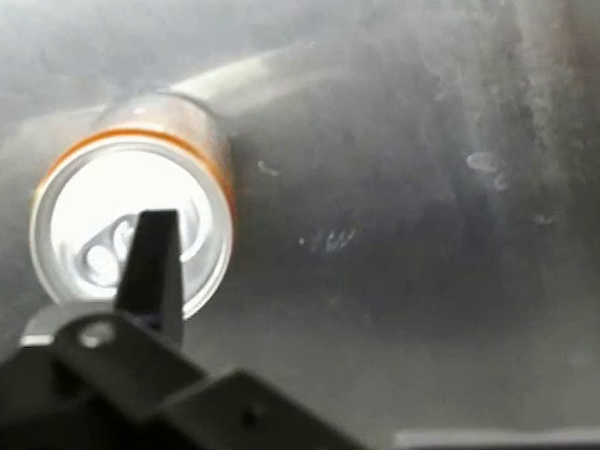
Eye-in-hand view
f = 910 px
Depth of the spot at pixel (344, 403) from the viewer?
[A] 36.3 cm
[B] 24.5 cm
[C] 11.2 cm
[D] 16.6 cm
[A]
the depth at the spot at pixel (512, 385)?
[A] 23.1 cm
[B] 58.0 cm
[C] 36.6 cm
[C]
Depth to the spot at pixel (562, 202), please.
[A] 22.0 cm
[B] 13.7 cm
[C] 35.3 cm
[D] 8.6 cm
[C]
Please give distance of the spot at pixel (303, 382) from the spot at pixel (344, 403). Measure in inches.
0.7 in.
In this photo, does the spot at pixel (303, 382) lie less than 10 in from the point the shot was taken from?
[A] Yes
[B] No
[B]
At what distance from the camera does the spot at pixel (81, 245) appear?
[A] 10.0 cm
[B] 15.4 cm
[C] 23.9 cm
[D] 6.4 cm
[C]
